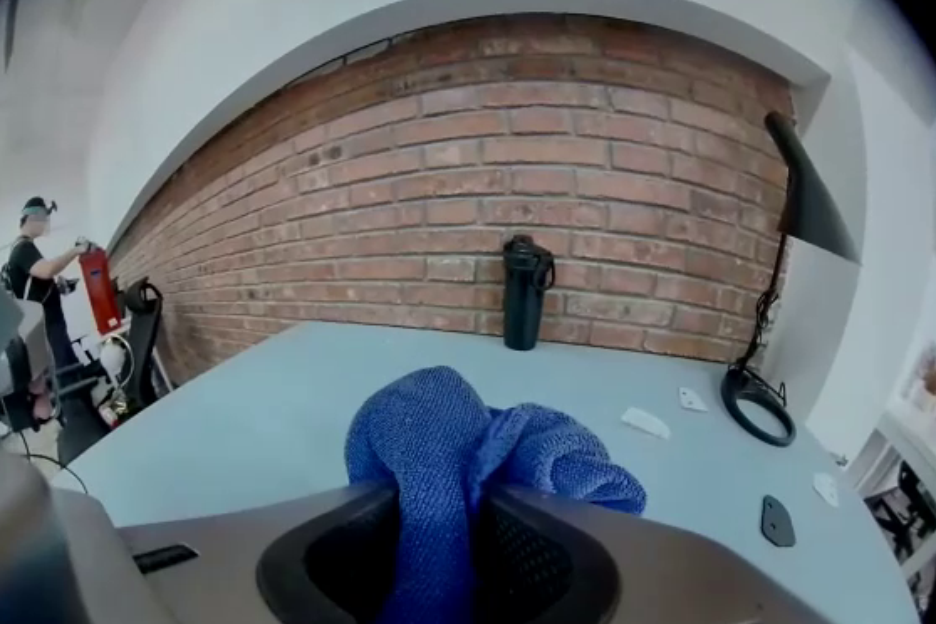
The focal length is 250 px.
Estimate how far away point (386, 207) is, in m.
0.523
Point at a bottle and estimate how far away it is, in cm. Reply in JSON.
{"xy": [527, 292], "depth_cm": 44.1}
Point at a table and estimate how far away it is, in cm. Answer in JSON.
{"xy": [240, 411], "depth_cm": 33.8}
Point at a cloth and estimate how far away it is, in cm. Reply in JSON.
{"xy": [452, 436], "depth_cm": 9.4}
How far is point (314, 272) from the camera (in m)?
0.659
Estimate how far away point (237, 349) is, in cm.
96.5
